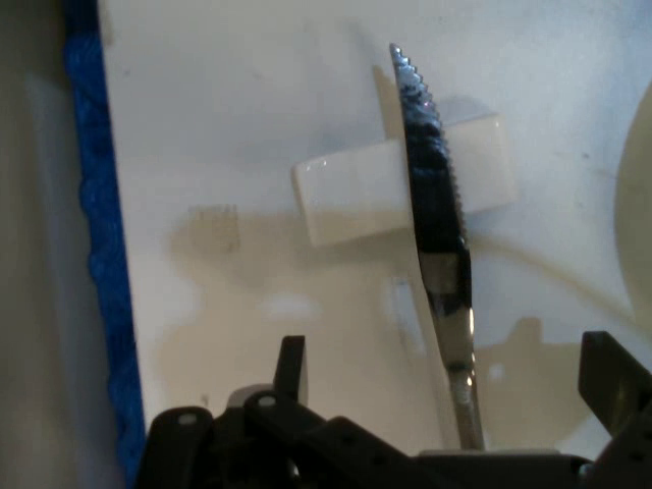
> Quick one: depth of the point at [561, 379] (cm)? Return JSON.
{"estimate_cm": 23.1}
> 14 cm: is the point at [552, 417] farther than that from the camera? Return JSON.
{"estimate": true}
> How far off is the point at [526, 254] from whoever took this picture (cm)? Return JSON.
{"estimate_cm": 22.6}
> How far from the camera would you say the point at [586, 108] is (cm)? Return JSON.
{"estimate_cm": 21.7}
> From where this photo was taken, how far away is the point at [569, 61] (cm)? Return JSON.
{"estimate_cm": 21.6}
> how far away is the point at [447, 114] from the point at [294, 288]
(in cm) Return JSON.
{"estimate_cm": 8.7}
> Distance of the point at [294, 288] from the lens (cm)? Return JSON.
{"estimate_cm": 23.8}
